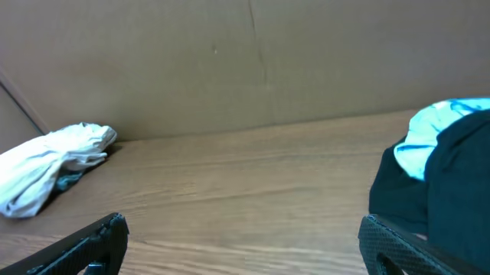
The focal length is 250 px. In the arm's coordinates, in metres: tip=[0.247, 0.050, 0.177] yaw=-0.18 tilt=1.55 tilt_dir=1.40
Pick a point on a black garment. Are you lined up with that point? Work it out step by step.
Black garment: at (452, 176)
Spot straight below the gripper: below the image
Offset right in the image ~ 0.231 m
Offset up in the image ~ 0.192 m
Image right, in the arm's axes = (cos(yaw), sin(yaw)) = (cos(-0.18), sin(-0.18)) = (0.984, -0.179)
Image up, in the arm's axes = (-sin(yaw), cos(yaw)) = (0.179, 0.984)
Move = offset right * image right + offset up * image up = 0.231 * (0.984, -0.179) + 0.192 * (0.179, 0.984) = (0.262, 0.148) m
Goal = tip + move = (0.247, 0.050) + (0.262, 0.148) = (0.509, 0.198) m
Length of the move = sqrt(0.262**2 + 0.148**2) = 0.301 m
Lined up (within 0.02 m)? 0.301 >= 0.02, so no
